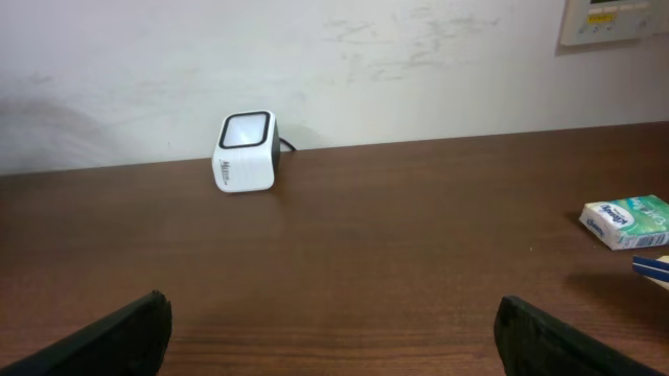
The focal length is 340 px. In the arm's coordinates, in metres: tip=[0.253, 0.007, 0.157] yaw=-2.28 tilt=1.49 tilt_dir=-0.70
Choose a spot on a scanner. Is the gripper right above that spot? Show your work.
Scanner: pixel (248, 151)
Where the gripper would land: below the image
Offset right in the image ≈ -0.136 m
Offset up in the image ≈ 0.388 m
Image right, in the arm's axes = (cos(yaw), sin(yaw)) = (cos(-2.28), sin(-2.28)) = (-0.651, -0.759)
Image up, in the arm's axes = (-sin(yaw), cos(yaw)) = (0.759, -0.651)
Move = offset right × image right + offset up × image up = -0.136 × (-0.651, -0.759) + 0.388 × (0.759, -0.651) = (0.383, -0.149) m
Goal = tip + move = (0.253, 0.007) + (0.383, -0.149) = (0.636, -0.142) m
Length of the move = √(0.383² + (-0.149)²) = 0.411 m
Lined up (within 0.02 m)? 0.411 ≥ 0.02, so no
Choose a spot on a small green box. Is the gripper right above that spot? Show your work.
Small green box: pixel (627, 221)
Where the gripper would land: below the image
Offset right in the image ≈ 0.272 m
Offset up in the image ≈ 0.204 m
Image right, in the arm's axes = (cos(yaw), sin(yaw)) = (cos(-2.28), sin(-2.28)) = (-0.651, -0.759)
Image up, in the arm's axes = (-sin(yaw), cos(yaw)) = (0.759, -0.651)
Move = offset right × image right + offset up × image up = 0.272 × (-0.651, -0.759) + 0.204 × (0.759, -0.651) = (-0.022, -0.339) m
Goal = tip + move = (0.253, 0.007) + (-0.022, -0.339) = (0.231, -0.332) m
Length of the move = √((-0.022)² + (-0.339)²) = 0.340 m
Lined up (within 0.02 m)? 0.340 ≥ 0.02, so no
